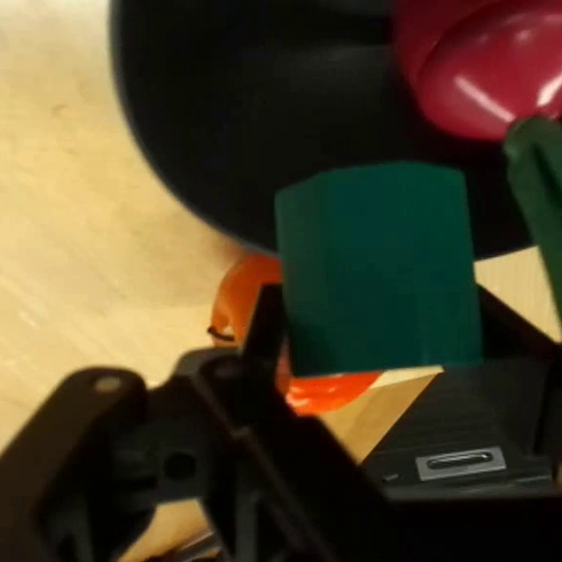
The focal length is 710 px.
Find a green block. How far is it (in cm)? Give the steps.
Location: (375, 226)
Endpoints: (367, 166), (388, 368)
Apparent size = sqrt((388 - 367)**2 + (368 - 166)**2) = 203 px
Real size ~ 4.1 cm
Distance = focal length * real size / apparent size = 710 * 4.1 / 203 = 14.3 cm
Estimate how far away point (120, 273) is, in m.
0.322
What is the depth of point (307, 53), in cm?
23.0
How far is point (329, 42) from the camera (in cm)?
23.1
